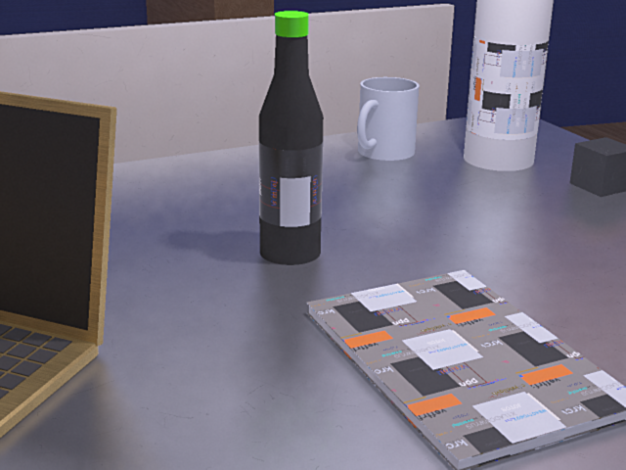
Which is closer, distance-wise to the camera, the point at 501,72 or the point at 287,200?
the point at 287,200

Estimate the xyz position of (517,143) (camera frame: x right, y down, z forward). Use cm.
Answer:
(24.9, -11.1, 112.3)

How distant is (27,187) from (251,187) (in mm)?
380

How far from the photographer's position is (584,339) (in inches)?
30.02

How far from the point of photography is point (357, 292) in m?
0.81

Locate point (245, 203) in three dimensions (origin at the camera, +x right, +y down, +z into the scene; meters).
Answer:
(-0.074, -0.035, 1.025)

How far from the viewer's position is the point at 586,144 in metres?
1.07

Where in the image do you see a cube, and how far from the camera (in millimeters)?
(600, 166), 1051 millimeters

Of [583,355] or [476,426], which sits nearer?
[476,426]

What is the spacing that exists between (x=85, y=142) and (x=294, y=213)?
231mm

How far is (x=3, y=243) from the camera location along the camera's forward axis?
73.7cm

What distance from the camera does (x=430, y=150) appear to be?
120.4cm

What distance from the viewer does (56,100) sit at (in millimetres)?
701

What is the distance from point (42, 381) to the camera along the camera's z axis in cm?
67.0

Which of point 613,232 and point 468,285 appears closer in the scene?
point 468,285

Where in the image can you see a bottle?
(290, 151)

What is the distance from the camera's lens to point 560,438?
0.64 meters

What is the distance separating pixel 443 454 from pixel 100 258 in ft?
0.97

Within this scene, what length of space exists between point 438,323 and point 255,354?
0.15 meters
